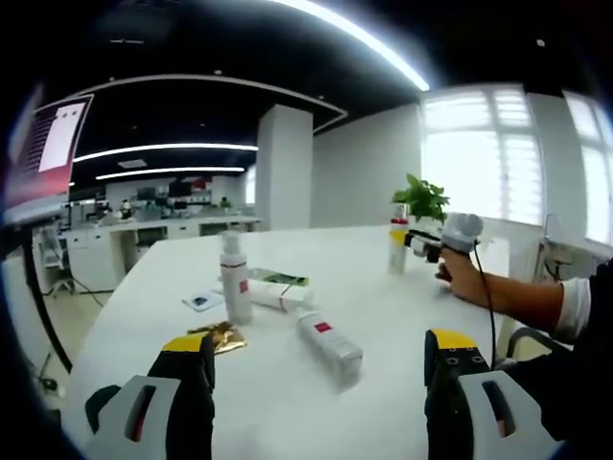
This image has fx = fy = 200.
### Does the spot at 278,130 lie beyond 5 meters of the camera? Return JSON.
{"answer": false}

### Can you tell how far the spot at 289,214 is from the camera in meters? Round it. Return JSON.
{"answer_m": 3.0}

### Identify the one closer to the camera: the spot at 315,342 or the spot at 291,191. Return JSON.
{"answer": "spot at 315,342"}

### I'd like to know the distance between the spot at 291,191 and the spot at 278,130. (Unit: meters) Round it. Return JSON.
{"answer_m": 1.0}

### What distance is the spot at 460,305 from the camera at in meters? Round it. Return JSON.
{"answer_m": 0.3}

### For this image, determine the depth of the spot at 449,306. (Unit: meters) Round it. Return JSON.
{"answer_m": 0.3}

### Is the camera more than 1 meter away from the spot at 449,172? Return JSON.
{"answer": true}

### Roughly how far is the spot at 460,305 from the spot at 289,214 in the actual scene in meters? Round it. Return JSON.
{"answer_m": 2.9}

